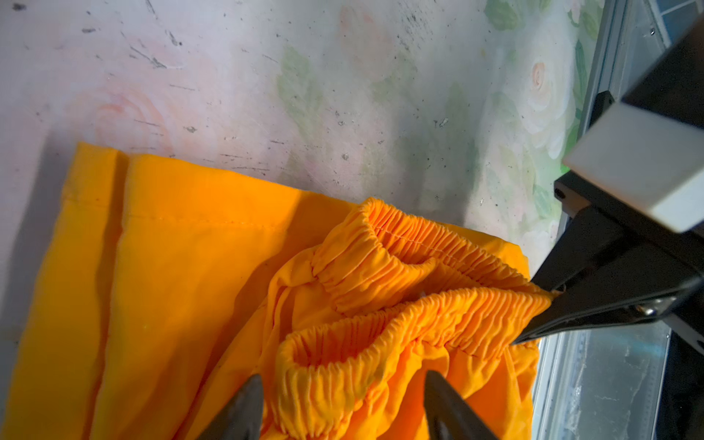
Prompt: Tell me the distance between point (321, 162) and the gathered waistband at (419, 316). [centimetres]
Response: 10.3 cm

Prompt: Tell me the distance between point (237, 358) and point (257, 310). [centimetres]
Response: 2.1 cm

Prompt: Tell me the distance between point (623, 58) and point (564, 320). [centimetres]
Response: 45.3 cm

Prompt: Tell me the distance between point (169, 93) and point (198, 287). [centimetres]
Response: 8.8 cm

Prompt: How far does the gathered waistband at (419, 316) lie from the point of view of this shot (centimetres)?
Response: 11.6 cm

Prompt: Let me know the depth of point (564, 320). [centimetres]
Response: 13.7 cm

